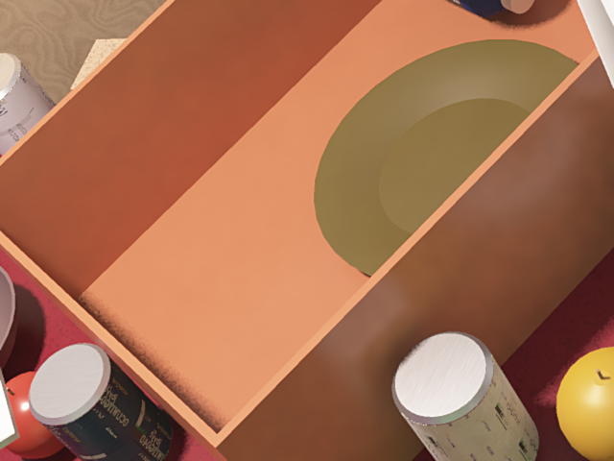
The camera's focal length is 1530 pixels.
more distant of the surface at [606, 420] / the surface at [56, 424] = surface at [56, 424]
3D dist the can located at [98, 408] to the surface at [364, 138] (cm) = 35.1
the can located at [98, 408] camera depth (cm) = 117.6
camera depth of the surface at [364, 138] (cm) = 135.4
the surface at [551, 337] camera distance (cm) = 116.3
the surface at [47, 176] z-depth (cm) = 132.6
